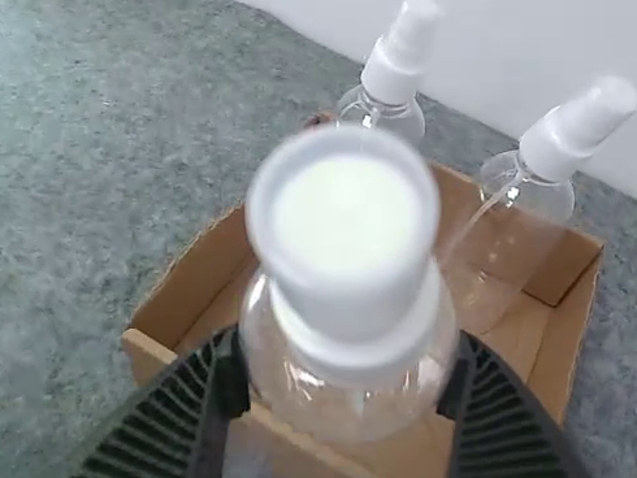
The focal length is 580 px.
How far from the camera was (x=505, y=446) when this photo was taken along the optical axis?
0.300 ft

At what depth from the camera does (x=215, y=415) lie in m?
0.103

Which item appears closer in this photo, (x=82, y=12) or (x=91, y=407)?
(x=91, y=407)

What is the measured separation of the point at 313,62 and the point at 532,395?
1.169 feet

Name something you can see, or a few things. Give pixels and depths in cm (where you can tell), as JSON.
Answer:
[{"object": "clear bottle", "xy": [345, 301]}, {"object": "cardboard box", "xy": [198, 301], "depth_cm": 28.2}]

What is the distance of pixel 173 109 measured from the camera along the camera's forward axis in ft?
1.215

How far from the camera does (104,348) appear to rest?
26.6 cm

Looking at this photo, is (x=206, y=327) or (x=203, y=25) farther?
(x=203, y=25)

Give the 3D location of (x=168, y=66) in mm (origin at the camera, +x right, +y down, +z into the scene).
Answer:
(-101, -116, 395)

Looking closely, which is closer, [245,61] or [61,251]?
[61,251]

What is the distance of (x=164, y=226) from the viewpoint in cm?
31.4

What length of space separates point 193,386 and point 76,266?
20.9 centimetres

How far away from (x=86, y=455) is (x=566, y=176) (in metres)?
0.191

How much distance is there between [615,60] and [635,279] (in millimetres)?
126

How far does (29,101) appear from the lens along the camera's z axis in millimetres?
359

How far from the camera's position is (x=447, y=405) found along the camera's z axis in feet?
0.377

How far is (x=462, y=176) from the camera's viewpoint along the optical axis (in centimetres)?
28.9

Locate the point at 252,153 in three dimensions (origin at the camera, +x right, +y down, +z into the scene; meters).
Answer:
(-0.040, -0.052, 0.357)
